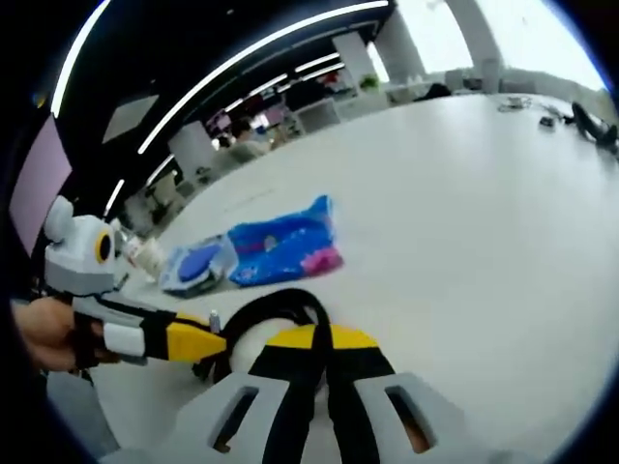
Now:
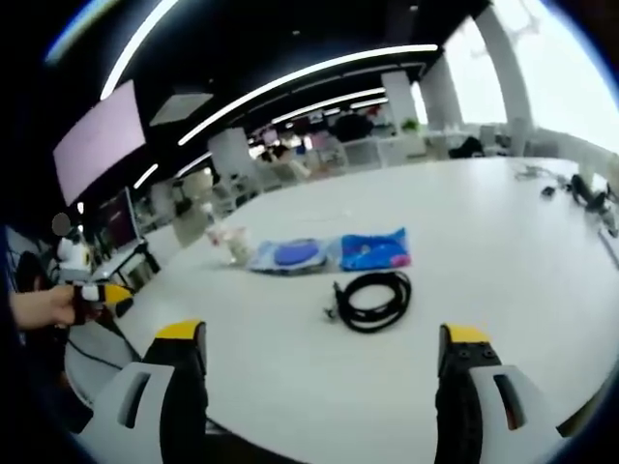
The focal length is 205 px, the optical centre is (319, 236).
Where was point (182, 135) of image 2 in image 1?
[139, 144]
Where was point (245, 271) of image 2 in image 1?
[159, 292]
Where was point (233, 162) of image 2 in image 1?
[197, 157]
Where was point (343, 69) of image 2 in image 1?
[290, 40]
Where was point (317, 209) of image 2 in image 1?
[247, 189]
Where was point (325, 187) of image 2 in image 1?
[267, 160]
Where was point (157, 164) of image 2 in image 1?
[123, 179]
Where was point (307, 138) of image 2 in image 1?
[262, 116]
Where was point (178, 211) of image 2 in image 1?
[155, 219]
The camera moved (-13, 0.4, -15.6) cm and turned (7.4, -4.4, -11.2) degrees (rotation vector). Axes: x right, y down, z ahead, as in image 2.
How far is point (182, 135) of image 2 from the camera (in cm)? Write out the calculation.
Same point in image 1: (139, 144)
Lens distortion: too large to triangulate
Depth ≈ 387.9 cm
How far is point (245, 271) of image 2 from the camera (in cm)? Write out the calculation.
Same point in image 1: (159, 292)
Lens distortion: too large to triangulate
Depth ≈ 47.4 cm
